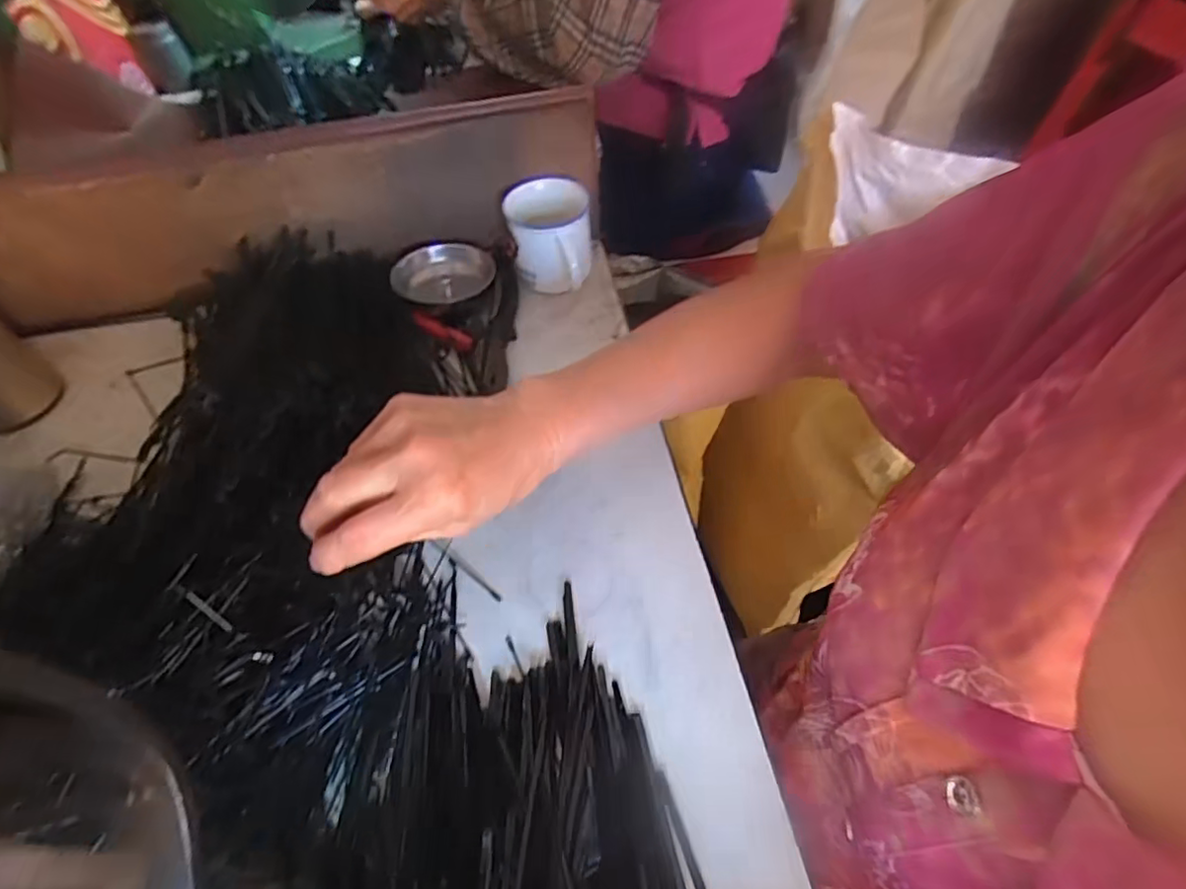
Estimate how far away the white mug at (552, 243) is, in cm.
48.2
